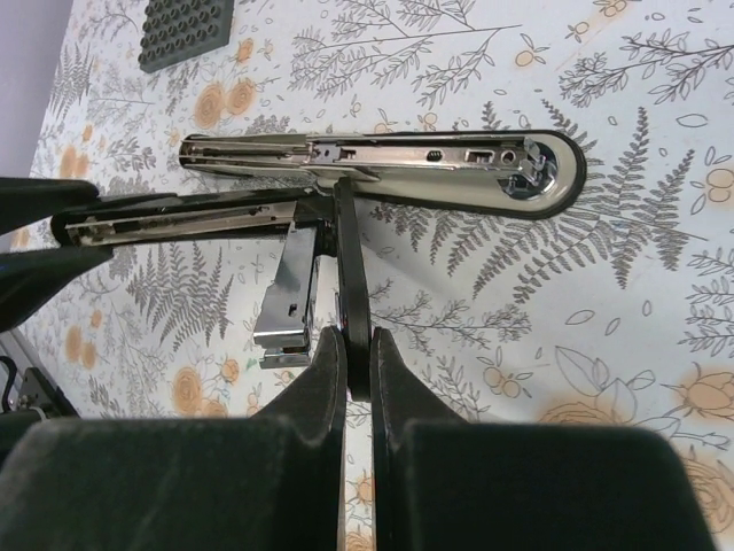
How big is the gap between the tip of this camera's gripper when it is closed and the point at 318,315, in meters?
0.142

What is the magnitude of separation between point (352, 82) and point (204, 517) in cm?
29.7

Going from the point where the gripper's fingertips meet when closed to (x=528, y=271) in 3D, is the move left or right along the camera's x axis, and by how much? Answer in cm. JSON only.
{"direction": "right", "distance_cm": 7.8}

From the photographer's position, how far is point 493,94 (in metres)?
0.233

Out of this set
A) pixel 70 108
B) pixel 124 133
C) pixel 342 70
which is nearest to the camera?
pixel 342 70

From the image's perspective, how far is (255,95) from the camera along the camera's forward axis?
34.5cm

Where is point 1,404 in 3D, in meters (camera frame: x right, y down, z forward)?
(-0.455, 0.154, 0.554)

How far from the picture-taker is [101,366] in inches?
17.49

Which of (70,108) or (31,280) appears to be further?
(70,108)

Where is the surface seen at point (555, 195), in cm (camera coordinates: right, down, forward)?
(8.5, -3.8, 20.2)

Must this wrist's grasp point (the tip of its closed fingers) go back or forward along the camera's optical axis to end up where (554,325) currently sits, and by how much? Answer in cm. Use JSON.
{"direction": "forward", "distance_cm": 5.6}

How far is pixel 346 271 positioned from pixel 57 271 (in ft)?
0.611

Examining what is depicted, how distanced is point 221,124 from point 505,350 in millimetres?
287

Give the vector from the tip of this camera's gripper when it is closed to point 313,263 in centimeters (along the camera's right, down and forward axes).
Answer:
(-2.0, -2.6, 2.9)

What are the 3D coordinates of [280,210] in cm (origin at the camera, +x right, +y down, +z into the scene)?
(-4.8, -3.9, 25.0)

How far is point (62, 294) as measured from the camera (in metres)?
0.513

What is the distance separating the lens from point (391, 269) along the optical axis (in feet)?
0.849

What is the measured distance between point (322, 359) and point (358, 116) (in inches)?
8.34

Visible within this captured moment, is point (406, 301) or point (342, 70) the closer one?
point (406, 301)

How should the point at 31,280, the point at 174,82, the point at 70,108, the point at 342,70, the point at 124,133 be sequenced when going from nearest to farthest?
the point at 31,280, the point at 342,70, the point at 174,82, the point at 124,133, the point at 70,108

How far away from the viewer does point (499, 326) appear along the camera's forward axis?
220 millimetres

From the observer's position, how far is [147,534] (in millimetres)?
29

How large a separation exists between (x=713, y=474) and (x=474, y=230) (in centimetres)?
14.0

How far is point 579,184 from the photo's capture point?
201 mm

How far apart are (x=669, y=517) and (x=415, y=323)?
0.714 feet

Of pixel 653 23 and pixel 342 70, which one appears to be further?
pixel 342 70

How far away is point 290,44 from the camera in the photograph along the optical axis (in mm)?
327
